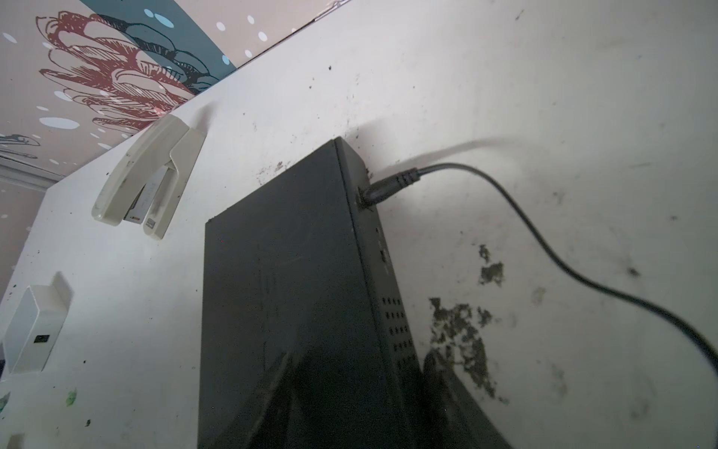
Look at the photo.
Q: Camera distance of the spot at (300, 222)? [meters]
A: 0.110 m
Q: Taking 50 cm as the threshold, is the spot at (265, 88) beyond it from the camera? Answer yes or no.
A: no
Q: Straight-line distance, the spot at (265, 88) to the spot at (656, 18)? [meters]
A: 0.226 m
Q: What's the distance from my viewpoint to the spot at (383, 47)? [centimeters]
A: 15.7 cm
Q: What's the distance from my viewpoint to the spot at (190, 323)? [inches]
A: 7.1 in
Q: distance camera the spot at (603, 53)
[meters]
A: 0.097 m
